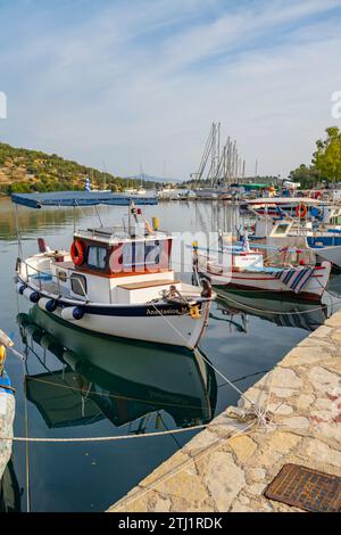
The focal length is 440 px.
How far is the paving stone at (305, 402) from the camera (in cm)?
669.1
